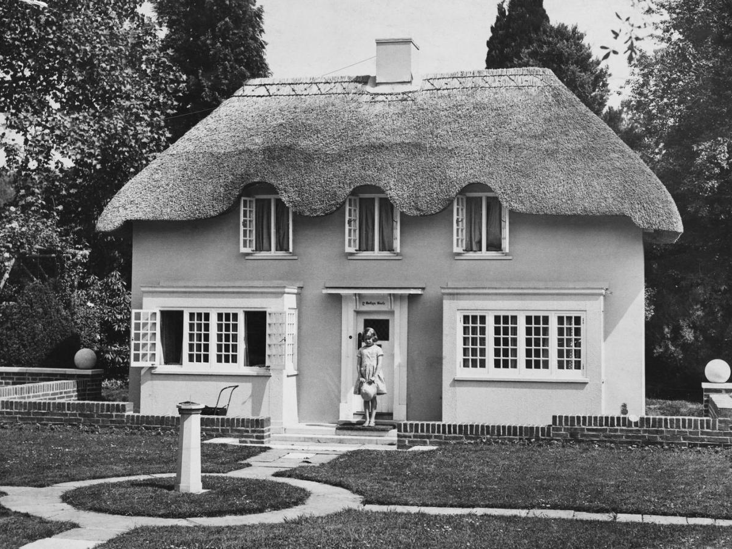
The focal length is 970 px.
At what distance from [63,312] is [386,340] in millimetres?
12844

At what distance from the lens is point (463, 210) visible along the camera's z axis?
20.6 meters

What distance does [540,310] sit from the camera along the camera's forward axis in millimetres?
19069

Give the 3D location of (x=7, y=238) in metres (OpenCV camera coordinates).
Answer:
(-9.70, -0.98, 26.29)

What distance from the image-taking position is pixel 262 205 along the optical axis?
21475mm

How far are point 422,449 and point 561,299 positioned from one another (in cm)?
454

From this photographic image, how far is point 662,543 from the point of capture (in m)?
9.65

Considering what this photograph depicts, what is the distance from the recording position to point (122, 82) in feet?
90.9

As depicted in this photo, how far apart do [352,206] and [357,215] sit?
0.25m

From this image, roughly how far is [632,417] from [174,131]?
21.7m

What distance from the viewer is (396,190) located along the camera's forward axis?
20061 millimetres

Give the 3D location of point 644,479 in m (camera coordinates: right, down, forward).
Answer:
(3.85, 2.83, 13.39)

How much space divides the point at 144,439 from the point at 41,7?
14.4 meters

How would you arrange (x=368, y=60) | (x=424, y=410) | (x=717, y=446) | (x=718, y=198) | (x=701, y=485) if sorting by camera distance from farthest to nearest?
(x=718, y=198) → (x=368, y=60) → (x=424, y=410) → (x=717, y=446) → (x=701, y=485)

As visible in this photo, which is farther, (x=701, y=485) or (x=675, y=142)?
(x=675, y=142)

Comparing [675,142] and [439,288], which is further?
[675,142]

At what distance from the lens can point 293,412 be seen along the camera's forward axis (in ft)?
67.6

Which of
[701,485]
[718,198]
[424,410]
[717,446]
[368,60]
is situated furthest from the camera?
[718,198]

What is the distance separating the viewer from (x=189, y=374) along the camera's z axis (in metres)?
20.4

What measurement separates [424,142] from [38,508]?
477 inches

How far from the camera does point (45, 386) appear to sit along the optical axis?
21.5 meters

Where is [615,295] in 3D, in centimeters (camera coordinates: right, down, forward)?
(510, 43, 1986)

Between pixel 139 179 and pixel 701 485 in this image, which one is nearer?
pixel 701 485
